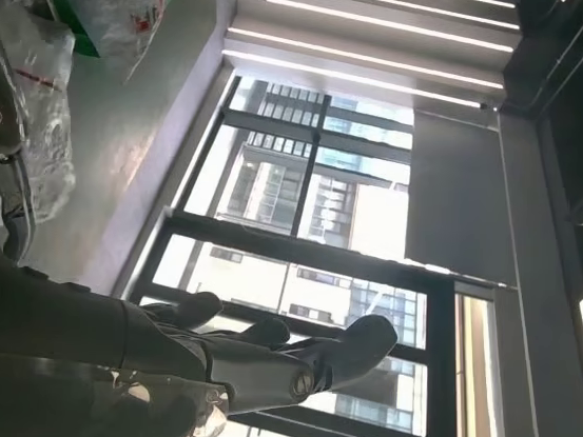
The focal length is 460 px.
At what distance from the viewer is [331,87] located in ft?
13.606

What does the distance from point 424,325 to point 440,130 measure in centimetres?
175.8

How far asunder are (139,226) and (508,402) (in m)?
2.547

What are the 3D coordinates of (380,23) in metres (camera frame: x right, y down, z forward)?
(0.747, -1.654, 3.854)

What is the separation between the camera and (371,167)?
3.906 m

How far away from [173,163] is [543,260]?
8.856 ft

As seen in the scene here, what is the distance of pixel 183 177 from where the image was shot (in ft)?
10.891

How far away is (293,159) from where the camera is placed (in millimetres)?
3899

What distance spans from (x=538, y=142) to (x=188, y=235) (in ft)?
9.375

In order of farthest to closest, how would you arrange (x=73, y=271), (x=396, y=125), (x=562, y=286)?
1. (x=396, y=125)
2. (x=562, y=286)
3. (x=73, y=271)

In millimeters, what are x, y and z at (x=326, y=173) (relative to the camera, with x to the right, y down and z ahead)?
(289, -383, 3845)

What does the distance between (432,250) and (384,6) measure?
81.66 inches

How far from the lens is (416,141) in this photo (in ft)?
12.653

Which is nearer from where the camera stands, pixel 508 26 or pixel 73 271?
pixel 73 271

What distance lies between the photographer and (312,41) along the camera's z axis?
4005mm

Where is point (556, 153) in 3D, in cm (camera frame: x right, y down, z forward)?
(198.2, -49.2, 346.7)

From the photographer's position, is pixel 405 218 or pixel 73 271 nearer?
pixel 73 271

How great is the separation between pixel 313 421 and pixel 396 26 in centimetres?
313.7

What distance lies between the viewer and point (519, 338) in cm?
298.4

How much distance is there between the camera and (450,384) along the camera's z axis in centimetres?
285.3

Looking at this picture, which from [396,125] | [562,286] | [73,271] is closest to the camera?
[73,271]

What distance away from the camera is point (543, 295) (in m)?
2.979
